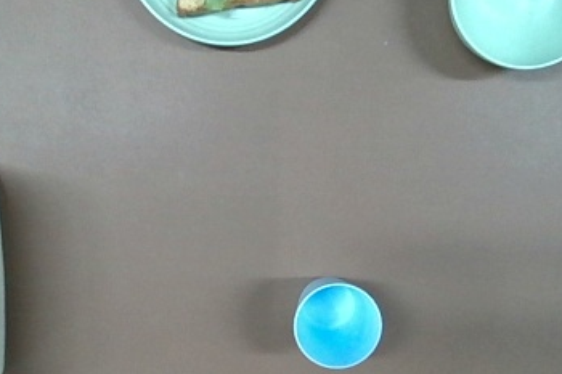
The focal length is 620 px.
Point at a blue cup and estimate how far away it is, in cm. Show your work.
Location: (338, 321)
Opposite edges: (294, 323), (381, 323)
Span in pixels = 381 - 294 = 87 px
Actual span ≈ 8.4 cm
Distance from the camera = focal length · actual span / span in pixels = 620 · 8.4 / 87 = 59.9 cm
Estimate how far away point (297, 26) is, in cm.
58.7
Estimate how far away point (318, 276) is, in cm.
62.4
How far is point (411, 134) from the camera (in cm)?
59.9
